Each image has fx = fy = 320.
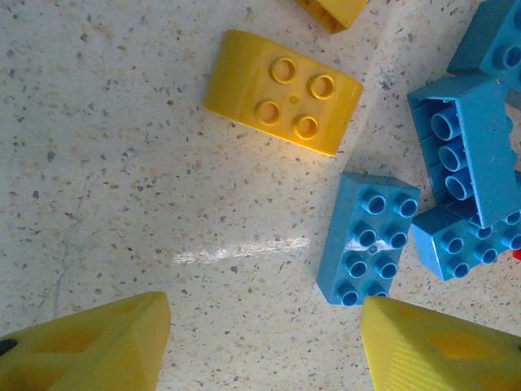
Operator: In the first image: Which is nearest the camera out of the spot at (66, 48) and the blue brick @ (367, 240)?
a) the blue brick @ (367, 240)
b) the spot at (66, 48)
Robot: b)
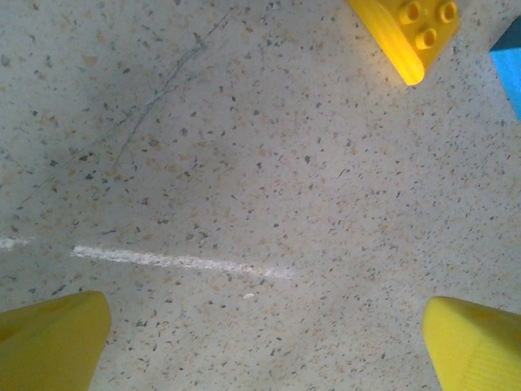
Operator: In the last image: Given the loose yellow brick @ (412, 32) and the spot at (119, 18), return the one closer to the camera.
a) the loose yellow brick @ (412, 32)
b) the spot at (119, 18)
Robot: b)
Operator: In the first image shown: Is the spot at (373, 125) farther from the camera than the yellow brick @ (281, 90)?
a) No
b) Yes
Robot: b)
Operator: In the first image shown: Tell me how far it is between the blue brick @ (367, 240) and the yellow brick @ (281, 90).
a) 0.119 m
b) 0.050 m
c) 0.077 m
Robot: c)
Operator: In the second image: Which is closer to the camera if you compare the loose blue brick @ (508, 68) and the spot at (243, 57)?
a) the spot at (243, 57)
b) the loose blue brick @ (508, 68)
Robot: a)
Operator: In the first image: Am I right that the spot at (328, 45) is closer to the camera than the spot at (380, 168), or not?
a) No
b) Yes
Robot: b)
